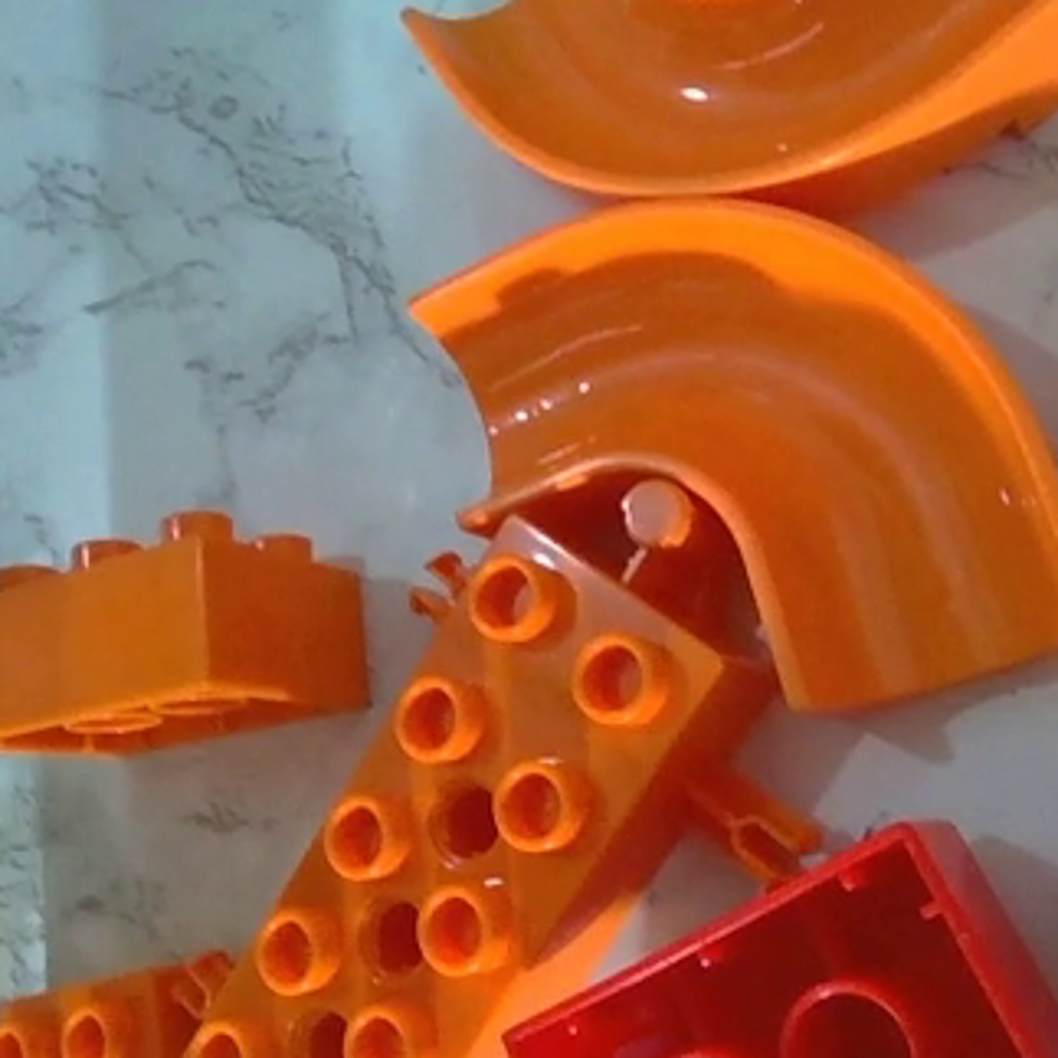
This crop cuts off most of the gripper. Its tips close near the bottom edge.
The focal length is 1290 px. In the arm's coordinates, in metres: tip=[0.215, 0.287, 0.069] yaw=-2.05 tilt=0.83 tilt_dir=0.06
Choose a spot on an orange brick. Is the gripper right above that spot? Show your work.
Orange brick: pixel (162, 637)
Spot straight below the gripper: (730, 980)
Gap right in the picture ≈ -0.065 m
Gap up in the picture ≈ 0.036 m
Picture right, in the arm's axes = (cos(yaw), sin(yaw)) = (cos(-2.05), sin(-2.05)) = (-0.461, -0.887)
Picture up, in the arm's axes = (-sin(yaw), cos(yaw)) = (0.887, -0.461)
Move = gap right × picture right + gap up × picture up = -0.065 × (-0.461, -0.887) + 0.036 × (0.887, -0.461) = (0.062, 0.041) m
Goal = tip + move = (0.215, 0.287) + (0.062, 0.041) = (0.277, 0.328) m
Length of the move = √(0.062² + 0.041²) = 0.074 m
Lined up (within 0.02 m)? 0.074 ≥ 0.02, so no
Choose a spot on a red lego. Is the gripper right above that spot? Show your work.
Red lego: pixel (817, 1053)
Spot straight below the gripper: (730, 980)
Gap right in the picture ≈ 0.009 m
Gap up in the picture ≈ -0.006 m
Picture right, in the arm's axes = (cos(yaw), sin(yaw)) = (cos(-2.05), sin(-2.05)) = (-0.461, -0.887)
Picture up, in the arm's axes = (-sin(yaw), cos(yaw)) = (0.887, -0.461)
Move = gap right × picture right + gap up × picture up = 0.009 × (-0.461, -0.887) + (-0.006) × (0.887, -0.461) = (-0.009, -0.005) m
Goal = tip + move = (0.215, 0.287) + (-0.009, -0.005) = (0.206, 0.282) m
Length of the move = √((-0.009)² + (-0.005)²) = 0.010 m
Lined up (within 0.02 m)? 0.010 < 0.02, so yes
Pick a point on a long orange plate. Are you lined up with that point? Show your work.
Long orange plate: pixel (424, 938)
Spot straight below the gripper: (730, 980)
Gap right in the picture ≈ -0.033 m
Gap up in the picture ≈ 0.003 m
Picture right, in the arm's axes = (cos(yaw), sin(yaw)) = (cos(-2.05), sin(-2.05)) = (-0.461, -0.887)
Picture up, in the arm's axes = (-sin(yaw), cos(yaw)) = (0.887, -0.461)
Move = gap right × picture right + gap up × picture up = -0.033 × (-0.461, -0.887) + 0.003 × (0.887, -0.461) = (0.018, 0.028) m
Goal = tip + move = (0.215, 0.287) + (0.018, 0.028) = (0.233, 0.315) m
Length of the move = √(0.018² + 0.028²) = 0.033 m
Lined up (within 0.02 m)? 0.033 ≥ 0.02, so no
